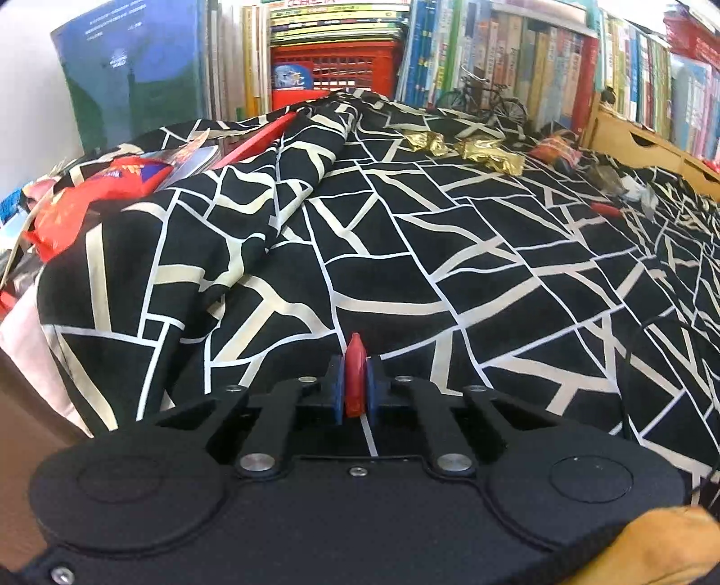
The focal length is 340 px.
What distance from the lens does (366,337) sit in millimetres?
184

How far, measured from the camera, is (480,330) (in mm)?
187

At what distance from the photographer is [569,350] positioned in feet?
0.575

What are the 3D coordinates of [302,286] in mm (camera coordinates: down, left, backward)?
(2, 35, -211)

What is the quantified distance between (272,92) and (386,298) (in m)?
0.488

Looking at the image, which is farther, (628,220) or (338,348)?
(628,220)

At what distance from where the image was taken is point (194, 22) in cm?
22.5

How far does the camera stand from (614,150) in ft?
1.507

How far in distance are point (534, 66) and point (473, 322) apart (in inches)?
21.91

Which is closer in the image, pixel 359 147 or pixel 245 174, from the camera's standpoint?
pixel 245 174

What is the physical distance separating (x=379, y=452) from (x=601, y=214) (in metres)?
0.354

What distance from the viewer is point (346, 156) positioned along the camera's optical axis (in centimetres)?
37.1

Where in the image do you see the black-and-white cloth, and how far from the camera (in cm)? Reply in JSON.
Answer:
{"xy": [450, 252], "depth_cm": 24.0}

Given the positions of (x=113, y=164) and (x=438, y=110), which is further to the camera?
(x=438, y=110)

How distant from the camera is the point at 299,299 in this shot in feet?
0.663

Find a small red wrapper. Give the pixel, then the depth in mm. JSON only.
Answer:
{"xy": [354, 376], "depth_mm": 136}

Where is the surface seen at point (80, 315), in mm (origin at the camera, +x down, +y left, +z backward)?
(16, 136, -122)

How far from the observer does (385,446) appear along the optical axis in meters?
0.139

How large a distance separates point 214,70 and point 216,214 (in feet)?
0.814
